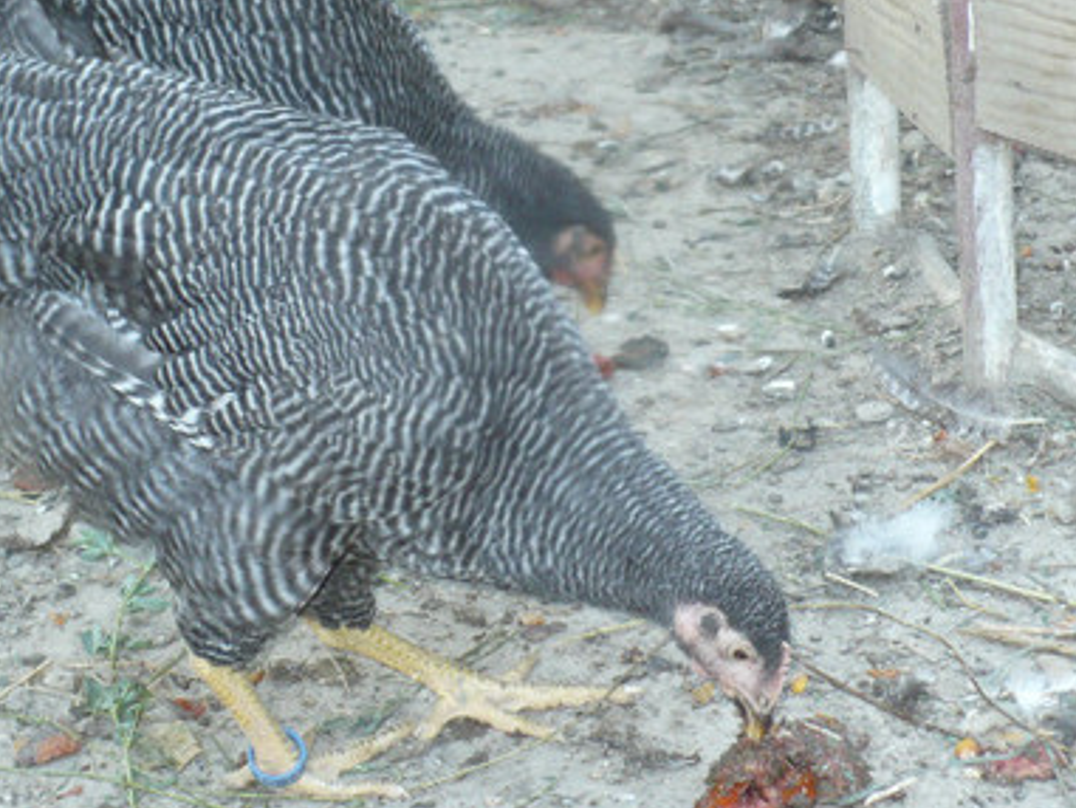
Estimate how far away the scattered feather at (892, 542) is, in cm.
314.7
